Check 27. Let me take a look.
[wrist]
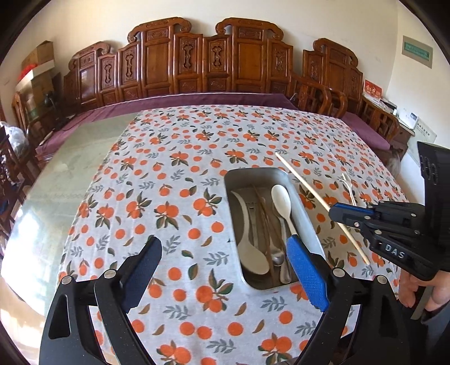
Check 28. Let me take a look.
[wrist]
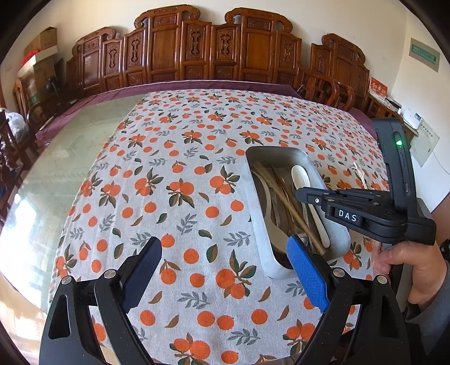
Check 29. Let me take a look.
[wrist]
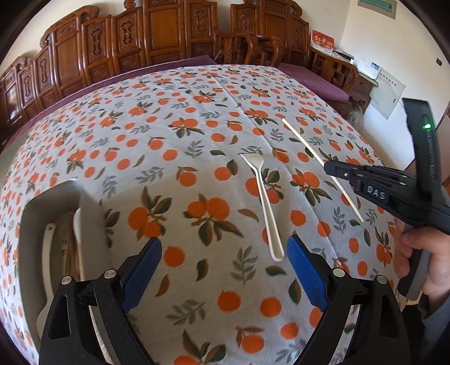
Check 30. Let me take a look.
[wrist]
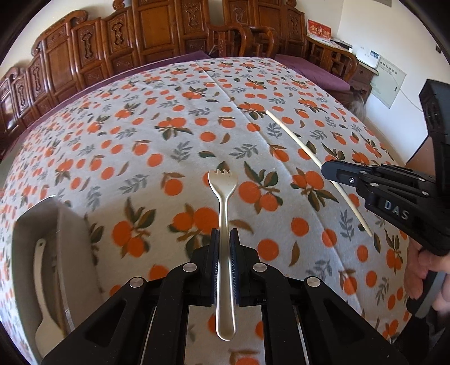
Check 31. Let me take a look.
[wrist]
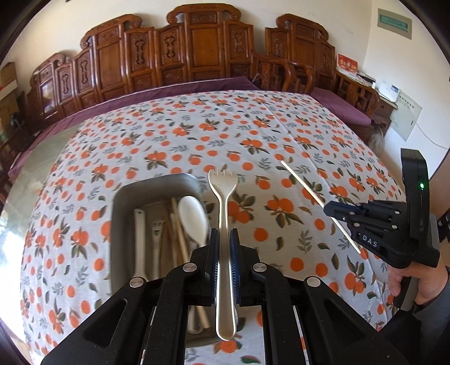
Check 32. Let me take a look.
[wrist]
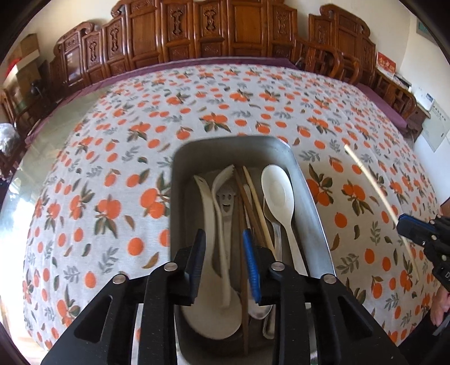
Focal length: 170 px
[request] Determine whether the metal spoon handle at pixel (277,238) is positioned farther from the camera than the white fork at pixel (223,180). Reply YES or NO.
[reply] NO.
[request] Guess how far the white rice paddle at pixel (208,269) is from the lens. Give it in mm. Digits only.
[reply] 145
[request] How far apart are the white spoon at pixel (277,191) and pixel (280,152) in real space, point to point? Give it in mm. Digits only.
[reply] 44
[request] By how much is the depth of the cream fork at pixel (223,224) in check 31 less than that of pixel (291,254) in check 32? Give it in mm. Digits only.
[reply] 24
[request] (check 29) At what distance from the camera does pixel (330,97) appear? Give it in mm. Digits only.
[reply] 757
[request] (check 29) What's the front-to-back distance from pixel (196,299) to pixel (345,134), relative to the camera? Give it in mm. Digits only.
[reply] 178
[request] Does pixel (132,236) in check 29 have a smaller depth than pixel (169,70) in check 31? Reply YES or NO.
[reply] YES.
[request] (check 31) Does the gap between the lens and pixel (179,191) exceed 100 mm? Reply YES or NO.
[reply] YES.
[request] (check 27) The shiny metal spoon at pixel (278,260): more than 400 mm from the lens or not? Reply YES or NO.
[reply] NO.
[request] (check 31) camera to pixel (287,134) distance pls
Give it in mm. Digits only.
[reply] 398
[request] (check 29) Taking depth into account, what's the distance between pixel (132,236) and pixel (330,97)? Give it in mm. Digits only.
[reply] 1105
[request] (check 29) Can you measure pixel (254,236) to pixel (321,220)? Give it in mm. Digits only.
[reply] 90
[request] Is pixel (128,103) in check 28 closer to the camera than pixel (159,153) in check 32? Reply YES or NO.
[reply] NO.
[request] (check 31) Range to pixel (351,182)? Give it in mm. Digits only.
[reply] 304
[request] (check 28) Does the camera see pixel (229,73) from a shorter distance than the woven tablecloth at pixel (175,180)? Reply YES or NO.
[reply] NO.
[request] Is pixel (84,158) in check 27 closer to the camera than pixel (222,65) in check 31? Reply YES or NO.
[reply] YES.
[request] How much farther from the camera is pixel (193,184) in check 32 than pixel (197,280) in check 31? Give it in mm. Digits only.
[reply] 136
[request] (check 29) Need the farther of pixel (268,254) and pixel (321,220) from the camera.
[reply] pixel (321,220)
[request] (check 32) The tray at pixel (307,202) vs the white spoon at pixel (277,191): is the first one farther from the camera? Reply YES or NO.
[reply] NO.
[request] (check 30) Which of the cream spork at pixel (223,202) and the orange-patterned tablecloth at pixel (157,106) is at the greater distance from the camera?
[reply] orange-patterned tablecloth
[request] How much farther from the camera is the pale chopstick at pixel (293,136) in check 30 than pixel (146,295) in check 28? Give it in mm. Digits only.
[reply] 54
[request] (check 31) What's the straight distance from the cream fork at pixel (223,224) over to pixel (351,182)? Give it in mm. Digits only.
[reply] 332
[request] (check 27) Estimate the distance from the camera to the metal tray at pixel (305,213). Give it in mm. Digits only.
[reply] 251
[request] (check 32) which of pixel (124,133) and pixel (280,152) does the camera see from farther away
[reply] pixel (124,133)
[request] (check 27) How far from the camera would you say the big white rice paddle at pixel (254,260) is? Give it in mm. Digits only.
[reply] 229
